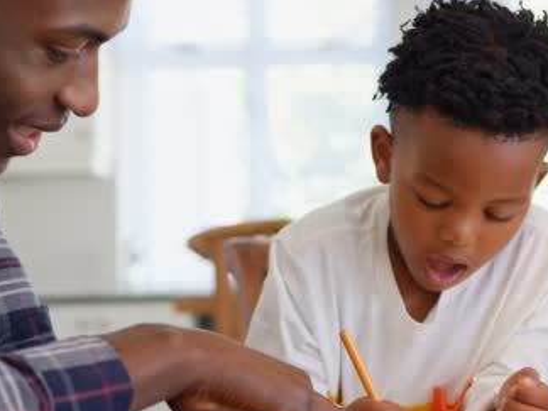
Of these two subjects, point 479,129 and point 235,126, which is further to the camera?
point 235,126

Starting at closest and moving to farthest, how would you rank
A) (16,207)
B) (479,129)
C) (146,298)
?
(479,129)
(146,298)
(16,207)

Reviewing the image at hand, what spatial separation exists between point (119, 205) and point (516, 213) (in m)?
4.48

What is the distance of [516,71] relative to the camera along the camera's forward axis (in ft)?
4.72

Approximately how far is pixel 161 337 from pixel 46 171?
483 centimetres

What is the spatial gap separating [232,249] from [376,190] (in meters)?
0.19

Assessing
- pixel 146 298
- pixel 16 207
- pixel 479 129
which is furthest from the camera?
pixel 16 207

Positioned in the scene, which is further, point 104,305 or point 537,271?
point 104,305

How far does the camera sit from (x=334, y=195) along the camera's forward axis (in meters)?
6.10

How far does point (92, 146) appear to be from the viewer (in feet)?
18.3

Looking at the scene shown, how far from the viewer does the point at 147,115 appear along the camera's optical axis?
6.21 metres

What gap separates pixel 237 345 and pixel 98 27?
0.73 ft

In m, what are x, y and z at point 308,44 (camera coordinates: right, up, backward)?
(0.15, 0.69, -6.11)

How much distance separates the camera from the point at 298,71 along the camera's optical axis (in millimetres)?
6111

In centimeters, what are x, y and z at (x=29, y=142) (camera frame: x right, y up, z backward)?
(-17, 4, -97)

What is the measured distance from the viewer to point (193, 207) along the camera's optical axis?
20.2 ft

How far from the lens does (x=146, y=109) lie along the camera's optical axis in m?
6.22

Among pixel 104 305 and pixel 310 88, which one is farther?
pixel 310 88

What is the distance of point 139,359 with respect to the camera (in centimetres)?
80

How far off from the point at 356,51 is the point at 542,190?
99 centimetres

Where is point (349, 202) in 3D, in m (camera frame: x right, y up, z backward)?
(0.09, 0.00, -1.65)

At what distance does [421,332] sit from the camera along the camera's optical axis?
1.52m

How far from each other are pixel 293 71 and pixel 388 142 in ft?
15.1
